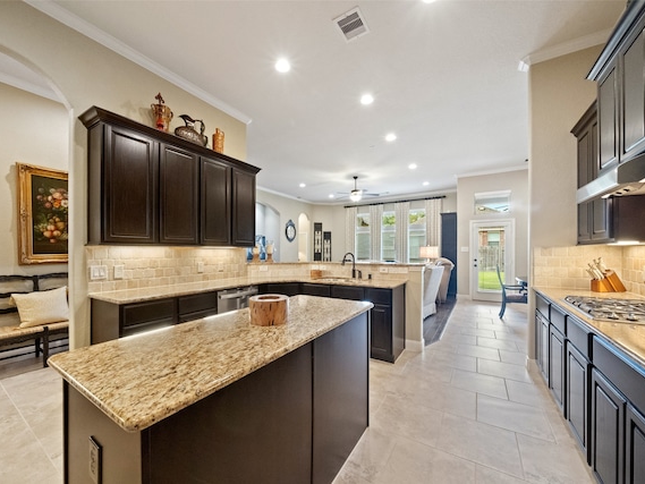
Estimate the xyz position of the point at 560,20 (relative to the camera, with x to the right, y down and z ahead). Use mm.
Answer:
(1947, -1812, 2372)

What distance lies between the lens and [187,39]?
2.49 m

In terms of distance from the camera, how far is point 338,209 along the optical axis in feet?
35.7

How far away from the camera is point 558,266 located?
2.81 m

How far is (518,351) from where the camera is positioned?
358cm

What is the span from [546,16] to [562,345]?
8.37ft

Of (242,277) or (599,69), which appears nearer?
(599,69)

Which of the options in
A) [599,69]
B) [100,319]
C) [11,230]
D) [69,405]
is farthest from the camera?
[11,230]

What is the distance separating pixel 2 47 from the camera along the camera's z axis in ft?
6.49

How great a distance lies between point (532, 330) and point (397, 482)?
2.22m

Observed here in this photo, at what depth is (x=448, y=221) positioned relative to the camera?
8373 mm

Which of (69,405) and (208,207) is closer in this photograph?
(69,405)

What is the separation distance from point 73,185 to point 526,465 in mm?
3848

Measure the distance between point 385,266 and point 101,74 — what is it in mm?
3638

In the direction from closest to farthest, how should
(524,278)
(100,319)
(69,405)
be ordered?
(69,405) < (100,319) < (524,278)

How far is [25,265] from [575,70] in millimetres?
6167

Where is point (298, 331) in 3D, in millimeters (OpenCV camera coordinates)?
(-111, 408, 1281)

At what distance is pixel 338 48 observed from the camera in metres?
2.62

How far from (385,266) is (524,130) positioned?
3.20 meters

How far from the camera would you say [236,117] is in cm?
384

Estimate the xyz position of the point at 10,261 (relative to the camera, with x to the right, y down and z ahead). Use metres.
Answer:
(-3.55, 0.22, 3.11)

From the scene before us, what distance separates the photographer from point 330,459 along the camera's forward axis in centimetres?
155

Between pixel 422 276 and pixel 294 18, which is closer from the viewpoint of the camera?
pixel 294 18
